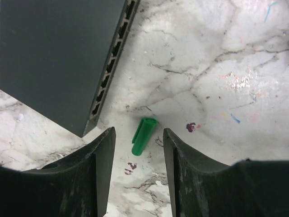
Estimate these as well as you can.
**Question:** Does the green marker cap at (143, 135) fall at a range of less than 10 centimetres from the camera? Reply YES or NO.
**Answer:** NO

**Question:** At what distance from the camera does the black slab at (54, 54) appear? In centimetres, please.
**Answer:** Its depth is about 14.1 centimetres.

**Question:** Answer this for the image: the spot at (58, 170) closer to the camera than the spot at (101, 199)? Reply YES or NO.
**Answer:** YES

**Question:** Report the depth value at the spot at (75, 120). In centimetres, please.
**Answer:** That's 15.9 centimetres.

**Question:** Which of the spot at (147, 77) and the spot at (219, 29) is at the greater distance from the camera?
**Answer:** The spot at (147, 77), by depth.

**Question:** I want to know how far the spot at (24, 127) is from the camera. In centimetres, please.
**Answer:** About 22.2 centimetres from the camera.

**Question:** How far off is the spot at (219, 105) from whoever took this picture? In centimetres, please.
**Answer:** 14.2 centimetres from the camera.

